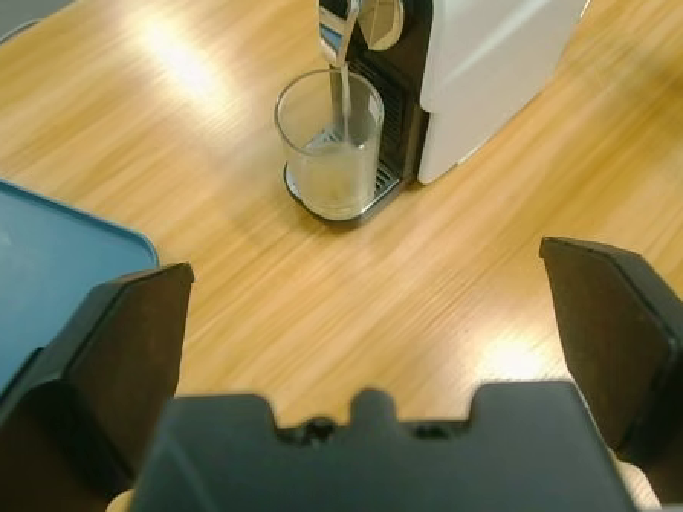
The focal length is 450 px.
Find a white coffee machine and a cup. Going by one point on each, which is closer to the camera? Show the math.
White coffee machine: pixel (453, 2), depth ~ 23.2 cm
Cup: pixel (330, 109), depth ~ 33.4 cm
Compare the depths: 23.2 < 33.4
Closer to the camera: white coffee machine
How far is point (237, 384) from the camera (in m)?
0.345
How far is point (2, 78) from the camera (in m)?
0.439
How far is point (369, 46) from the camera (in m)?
0.272
